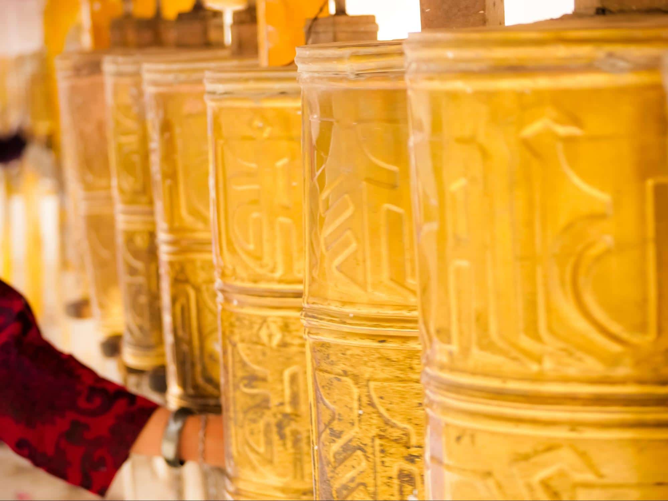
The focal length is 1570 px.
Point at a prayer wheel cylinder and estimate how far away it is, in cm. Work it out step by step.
Location: (185, 223)
Edge pixels: (177, 57), (195, 410)
Apparent size = √((195 - 177)² + (410 - 57)²) = 353 px
Real size ≈ 40.0 cm
Depth = focal length · real size / apparent size = 1570 · 40.0 / 353 = 177.9 cm
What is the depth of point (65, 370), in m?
1.708
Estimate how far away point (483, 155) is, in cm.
110.4
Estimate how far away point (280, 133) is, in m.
1.458
